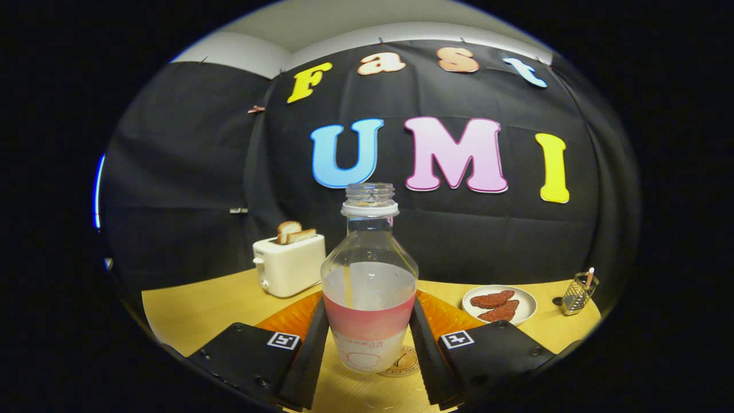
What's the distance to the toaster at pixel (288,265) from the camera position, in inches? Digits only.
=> 16.4
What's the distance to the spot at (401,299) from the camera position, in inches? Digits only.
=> 3.8
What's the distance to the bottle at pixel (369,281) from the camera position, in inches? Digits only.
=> 3.7
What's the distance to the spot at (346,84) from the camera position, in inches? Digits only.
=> 26.4
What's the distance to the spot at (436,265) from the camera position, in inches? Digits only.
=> 23.0
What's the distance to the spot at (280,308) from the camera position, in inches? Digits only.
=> 14.0
